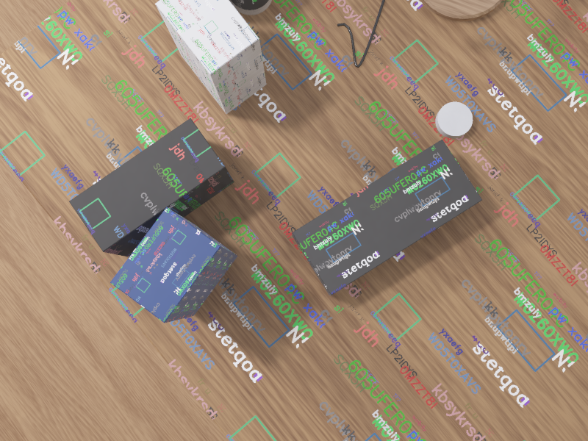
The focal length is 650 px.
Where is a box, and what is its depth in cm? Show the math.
Position in the image: (173, 268)
Edges: (144, 308), (202, 230)
Size in the image = sqrt((202 - 144)**2 + (308 - 230)**2) = 97 px
Actual size ~ 9.0 cm
Depth = focal length * actual size / size in the image = 650 * 9.0 / 97 = 60.3 cm
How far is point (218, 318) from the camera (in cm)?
78.0
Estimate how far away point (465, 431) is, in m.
0.765
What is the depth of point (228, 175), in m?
0.742
